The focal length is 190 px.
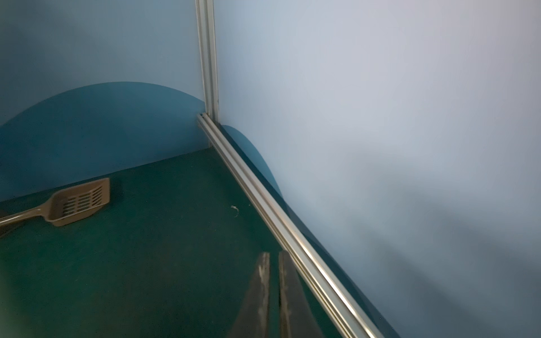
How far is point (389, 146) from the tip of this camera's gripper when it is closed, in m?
0.19

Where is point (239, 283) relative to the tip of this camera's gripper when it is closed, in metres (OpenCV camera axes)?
(-0.056, 0.156, 0.244)

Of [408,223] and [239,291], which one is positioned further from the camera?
[239,291]

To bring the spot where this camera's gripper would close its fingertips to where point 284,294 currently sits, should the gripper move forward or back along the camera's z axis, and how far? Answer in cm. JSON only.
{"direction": "back", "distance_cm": 3.2}

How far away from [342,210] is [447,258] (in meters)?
0.12

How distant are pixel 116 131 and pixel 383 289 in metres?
0.66

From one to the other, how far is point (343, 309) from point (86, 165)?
649mm

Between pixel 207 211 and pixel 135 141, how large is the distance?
29.3 cm

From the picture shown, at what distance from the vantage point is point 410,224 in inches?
8.43

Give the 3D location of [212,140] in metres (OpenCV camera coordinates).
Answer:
(-0.166, -0.052, 0.544)

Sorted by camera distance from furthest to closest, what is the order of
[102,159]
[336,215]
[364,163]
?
[102,159], [336,215], [364,163]

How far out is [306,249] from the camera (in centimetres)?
30.7

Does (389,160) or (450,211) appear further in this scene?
(389,160)

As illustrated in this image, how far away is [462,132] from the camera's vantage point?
16.3 cm

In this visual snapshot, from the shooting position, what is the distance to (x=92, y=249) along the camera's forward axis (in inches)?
14.17

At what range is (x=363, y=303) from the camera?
0.946ft

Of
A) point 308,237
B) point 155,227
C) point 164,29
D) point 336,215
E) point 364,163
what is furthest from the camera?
point 164,29

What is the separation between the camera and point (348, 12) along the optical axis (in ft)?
0.72

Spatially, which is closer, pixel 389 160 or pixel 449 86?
pixel 449 86

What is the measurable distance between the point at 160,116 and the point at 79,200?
0.847 ft

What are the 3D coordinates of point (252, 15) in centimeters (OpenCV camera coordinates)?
(-3.4, -25.2, 35.7)

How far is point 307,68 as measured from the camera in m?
0.28

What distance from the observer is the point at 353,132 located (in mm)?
247

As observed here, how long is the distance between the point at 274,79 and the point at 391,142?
222 mm

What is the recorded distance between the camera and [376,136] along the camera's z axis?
0.22 meters

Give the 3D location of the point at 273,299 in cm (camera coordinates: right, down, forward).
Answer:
(0.1, 4.8, 7.0)

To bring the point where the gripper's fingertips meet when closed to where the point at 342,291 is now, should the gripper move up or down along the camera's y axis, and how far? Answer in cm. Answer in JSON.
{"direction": "down", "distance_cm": 12.0}
